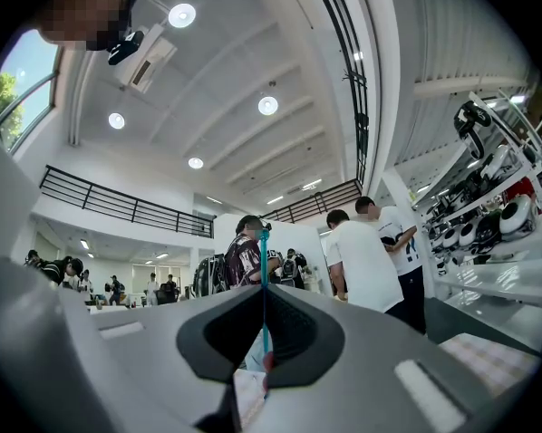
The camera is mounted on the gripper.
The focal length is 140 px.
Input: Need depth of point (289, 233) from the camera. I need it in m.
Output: roughly 3.52 meters
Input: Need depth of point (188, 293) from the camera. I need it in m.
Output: roughly 3.20 meters
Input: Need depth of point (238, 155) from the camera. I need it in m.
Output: roughly 5.54 meters
